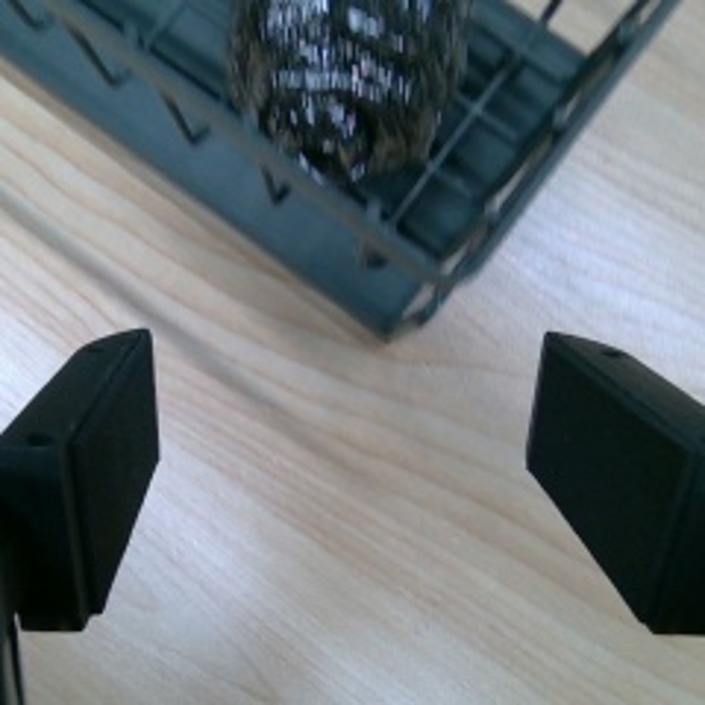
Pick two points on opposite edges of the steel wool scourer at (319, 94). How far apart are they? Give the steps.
Real size ~ 4.6 cm
Edge pixels: (233, 94), (450, 94)
Size in the image = 450 - 233 = 217 px
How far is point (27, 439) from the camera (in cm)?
7.0
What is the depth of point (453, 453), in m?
0.205
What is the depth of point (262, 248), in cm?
20.2
